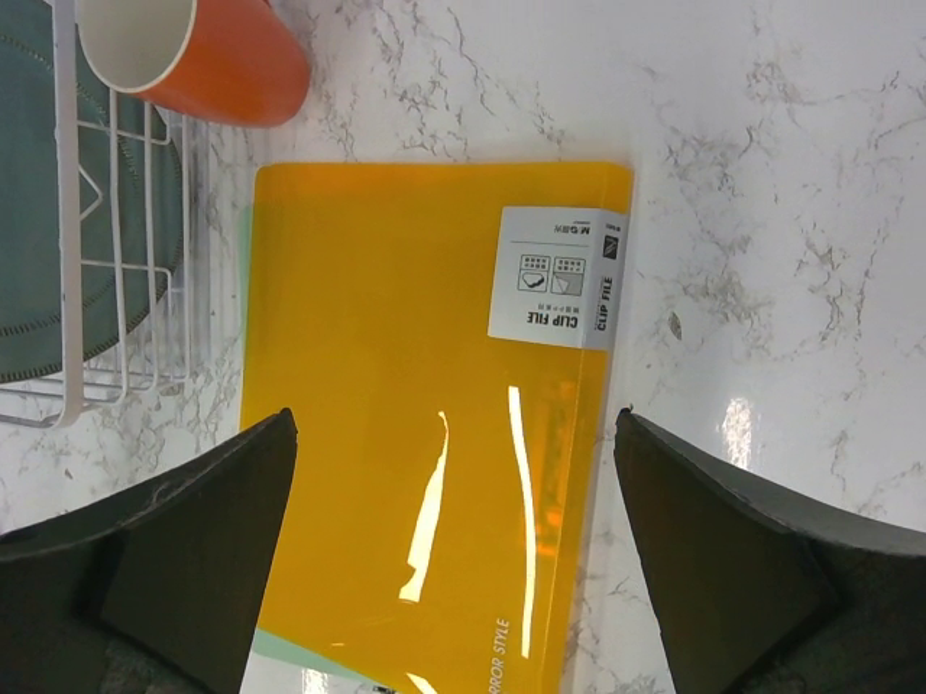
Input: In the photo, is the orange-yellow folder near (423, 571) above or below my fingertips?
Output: Below.
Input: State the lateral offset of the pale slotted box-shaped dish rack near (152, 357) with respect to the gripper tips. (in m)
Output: Left 0.230 metres.
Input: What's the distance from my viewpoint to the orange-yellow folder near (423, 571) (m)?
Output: 0.334 metres.
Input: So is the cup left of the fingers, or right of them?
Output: Left.
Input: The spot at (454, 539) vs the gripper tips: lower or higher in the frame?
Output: Lower.
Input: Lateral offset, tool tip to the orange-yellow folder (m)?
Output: Left 0.020 metres.
